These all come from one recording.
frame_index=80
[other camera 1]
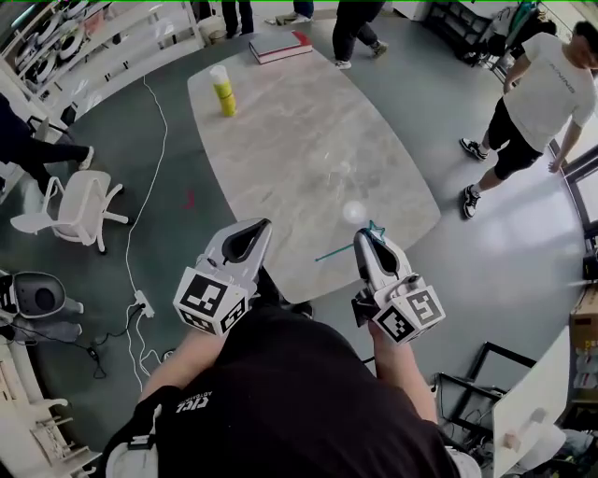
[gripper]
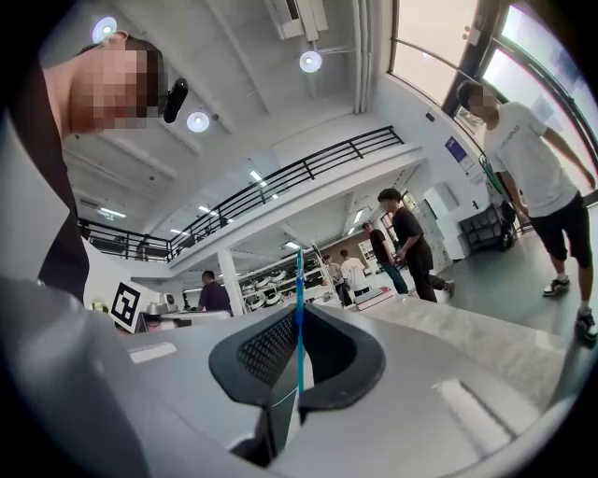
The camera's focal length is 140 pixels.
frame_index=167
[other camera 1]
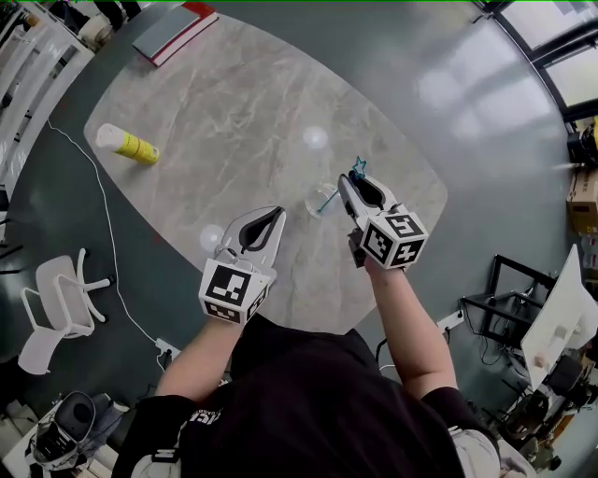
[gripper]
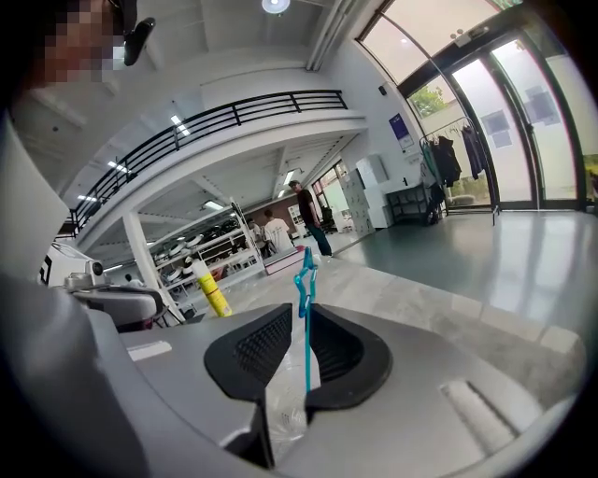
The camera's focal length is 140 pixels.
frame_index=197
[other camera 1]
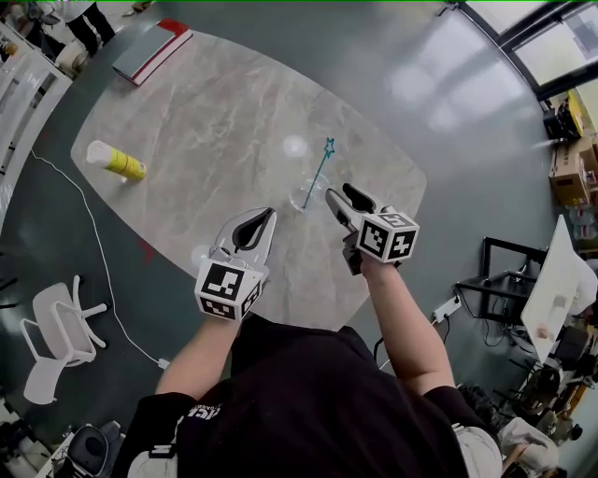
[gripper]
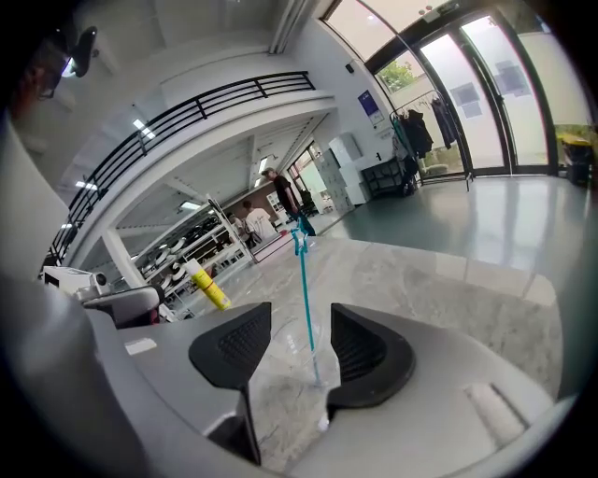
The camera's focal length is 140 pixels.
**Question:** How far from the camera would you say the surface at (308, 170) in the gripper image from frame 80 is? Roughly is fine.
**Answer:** 319 centimeters

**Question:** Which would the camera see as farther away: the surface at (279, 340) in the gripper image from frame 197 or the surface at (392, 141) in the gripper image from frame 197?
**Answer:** the surface at (392, 141) in the gripper image from frame 197

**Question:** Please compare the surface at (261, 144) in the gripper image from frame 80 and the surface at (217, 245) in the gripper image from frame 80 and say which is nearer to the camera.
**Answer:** the surface at (217, 245) in the gripper image from frame 80

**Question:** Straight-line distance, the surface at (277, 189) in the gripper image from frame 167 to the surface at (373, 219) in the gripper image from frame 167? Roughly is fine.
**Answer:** 359 centimeters

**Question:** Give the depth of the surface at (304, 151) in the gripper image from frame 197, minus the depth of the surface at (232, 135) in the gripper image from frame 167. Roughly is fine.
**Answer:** 276 centimeters

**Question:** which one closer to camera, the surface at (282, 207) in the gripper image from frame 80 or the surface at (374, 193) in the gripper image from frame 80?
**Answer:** the surface at (282, 207) in the gripper image from frame 80

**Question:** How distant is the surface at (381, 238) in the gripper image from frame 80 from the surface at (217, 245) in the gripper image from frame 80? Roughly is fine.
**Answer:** 365 centimeters

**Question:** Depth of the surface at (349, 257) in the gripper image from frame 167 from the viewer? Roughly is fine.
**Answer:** 255 centimeters

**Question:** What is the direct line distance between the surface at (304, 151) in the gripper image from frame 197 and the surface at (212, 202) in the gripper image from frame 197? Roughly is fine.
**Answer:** 407 centimeters

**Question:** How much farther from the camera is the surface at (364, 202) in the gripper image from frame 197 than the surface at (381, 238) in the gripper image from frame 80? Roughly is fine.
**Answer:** 80 centimeters

